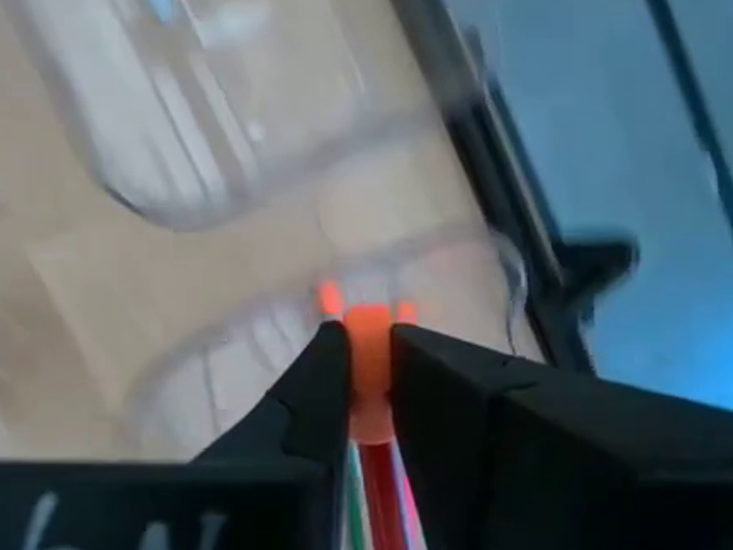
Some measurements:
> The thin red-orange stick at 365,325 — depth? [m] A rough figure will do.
0.10 m
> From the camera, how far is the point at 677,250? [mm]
1210 mm
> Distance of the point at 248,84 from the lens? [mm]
298 mm
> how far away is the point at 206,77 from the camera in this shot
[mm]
288 mm
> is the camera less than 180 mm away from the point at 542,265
no
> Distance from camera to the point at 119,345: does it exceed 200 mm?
yes
